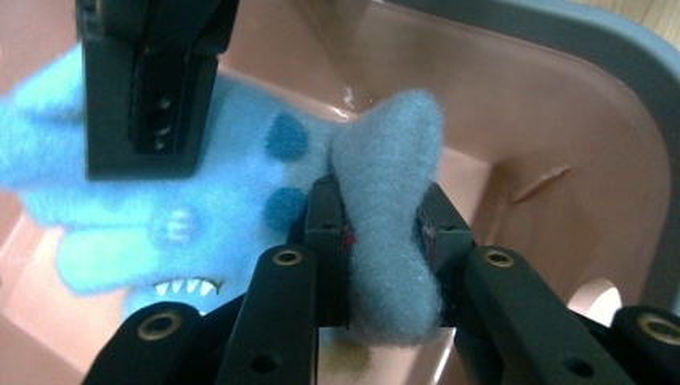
Okay, the pink plastic bin at column 562, row 121 versus point column 90, row 358: which one's closer to the camera? The pink plastic bin at column 562, row 121.
I'd like the distance from the camera to the fluffy blue shark-like plush toy at column 239, row 201. 11.5 centimeters.
Work out how far point column 230, row 313 is from the camera's viewpoint. 6.7 centimeters.
The fluffy blue shark-like plush toy at column 239, row 201 and the pink plastic bin at column 562, row 121: distance? 10.8 centimeters.
I'd like the distance from the camera to point column 220, row 167. 11.3 centimeters.
In the actual world, point column 89, row 223 is how far from point column 477, row 42? 12.8 centimeters.
What is the distance between point column 491, row 295 and point column 220, row 167, measured point to point? 8.7 centimeters.
Next, the distance between point column 90, row 358 and point column 230, row 313. 15.5 centimeters.
